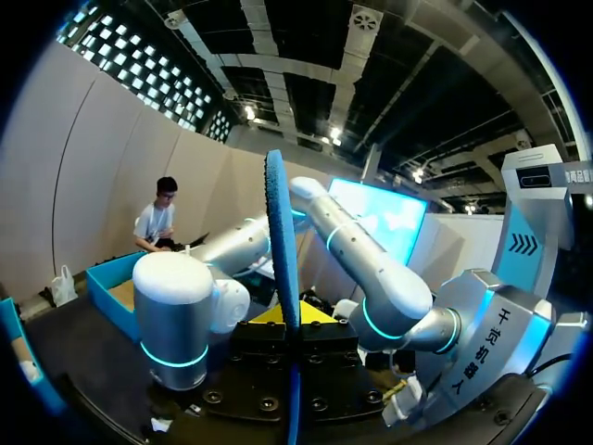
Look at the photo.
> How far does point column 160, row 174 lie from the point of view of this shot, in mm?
Roughly 2031 mm from the viewpoint.
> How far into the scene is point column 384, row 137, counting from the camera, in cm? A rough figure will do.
That's 512 cm.
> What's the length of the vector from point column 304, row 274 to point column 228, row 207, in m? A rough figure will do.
It's about 1.37 m.
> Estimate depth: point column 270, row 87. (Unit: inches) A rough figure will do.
It's roughly 175 in from the lens.
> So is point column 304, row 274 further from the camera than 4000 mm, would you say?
No
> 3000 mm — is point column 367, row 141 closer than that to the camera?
No
